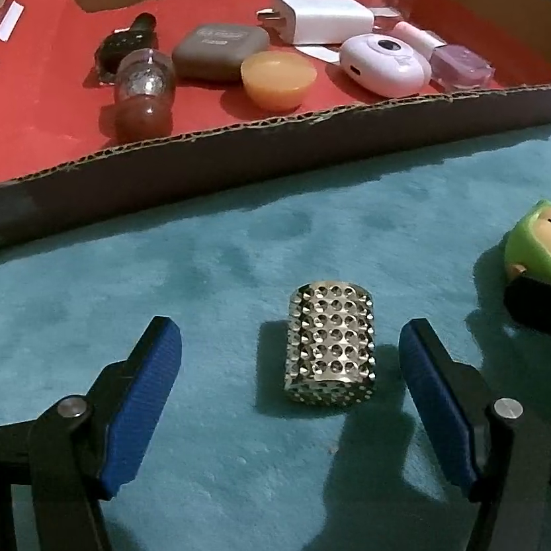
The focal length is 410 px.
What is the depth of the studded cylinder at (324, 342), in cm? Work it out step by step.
Real span: about 2.4 cm
Endpoints: (287, 340), (374, 346)
Span in pixels = sqrt((374 - 287)^2 + (346 - 340)^2) = 87 px
Depth = focal length * real span / span in pixels = 410 * 2.4 / 87 = 11.3 cm
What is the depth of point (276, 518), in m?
0.09
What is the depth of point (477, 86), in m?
0.23
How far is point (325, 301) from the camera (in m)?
0.11
